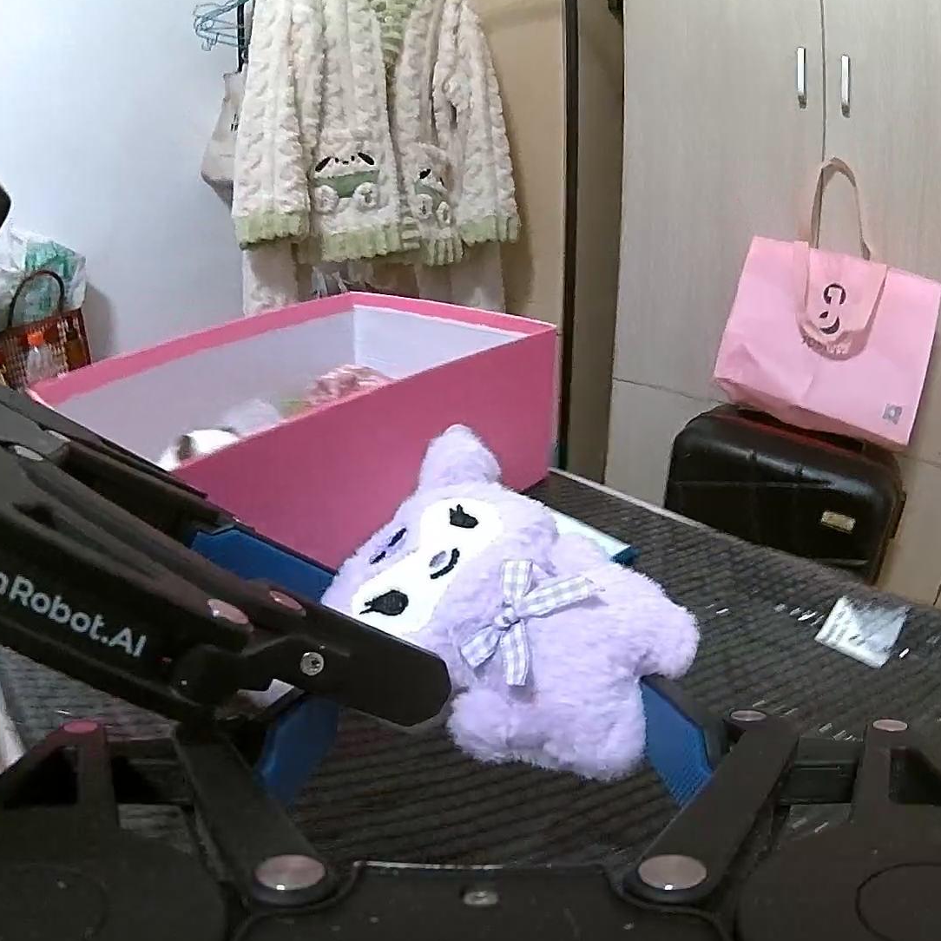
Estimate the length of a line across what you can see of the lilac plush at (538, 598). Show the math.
Real size ≈ 5.2 cm
Opposite edges: (451, 704), (588, 539)
Size in the image = √((588 - 451)² + (704 - 539)²) = 214 px
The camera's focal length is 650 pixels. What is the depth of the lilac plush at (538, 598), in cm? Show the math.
Depth = focal length · real size / size in the image = 650 · 5.2 / 214 = 15.8 cm
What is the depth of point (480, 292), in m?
1.314
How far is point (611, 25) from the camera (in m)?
1.044
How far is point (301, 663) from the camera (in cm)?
11.7
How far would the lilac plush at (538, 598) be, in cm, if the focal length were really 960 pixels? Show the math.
Depth = focal length · real size / size in the image = 960 · 5.2 / 214 = 23.3 cm
